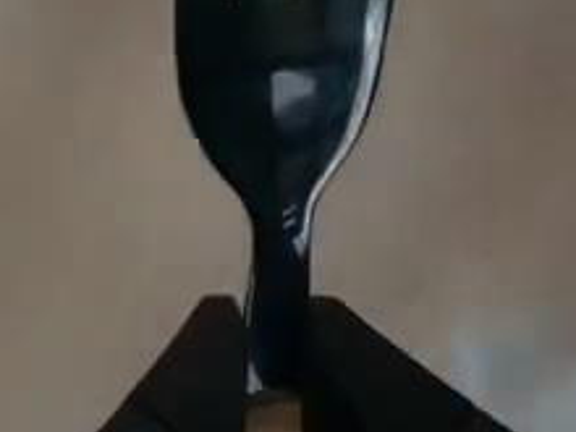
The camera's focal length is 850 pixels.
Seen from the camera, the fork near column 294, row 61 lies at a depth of 0.103 meters.
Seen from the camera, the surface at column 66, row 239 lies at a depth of 0.230 meters.
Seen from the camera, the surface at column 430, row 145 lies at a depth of 0.259 meters.
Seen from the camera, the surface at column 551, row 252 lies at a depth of 0.270 meters.
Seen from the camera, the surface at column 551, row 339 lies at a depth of 0.269 meters.
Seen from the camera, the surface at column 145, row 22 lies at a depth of 0.237 meters.
